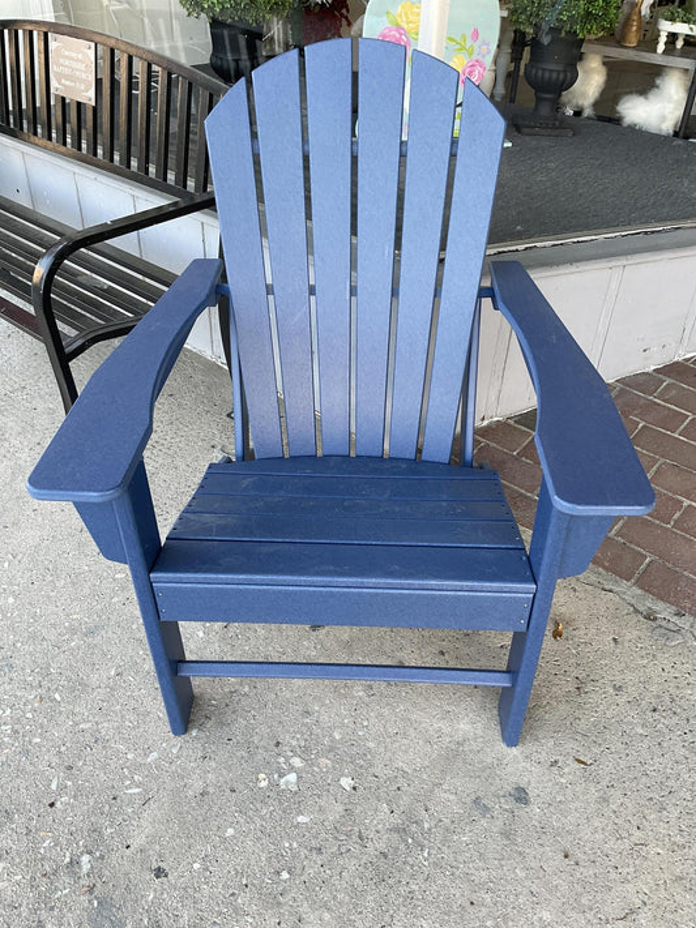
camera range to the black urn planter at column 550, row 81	2.97 meters.
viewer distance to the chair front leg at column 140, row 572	1.55 meters.
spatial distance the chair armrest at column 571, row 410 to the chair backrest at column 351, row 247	0.60 meters.
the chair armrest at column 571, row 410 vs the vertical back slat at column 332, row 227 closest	The chair armrest.
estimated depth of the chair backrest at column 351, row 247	1.92 meters.
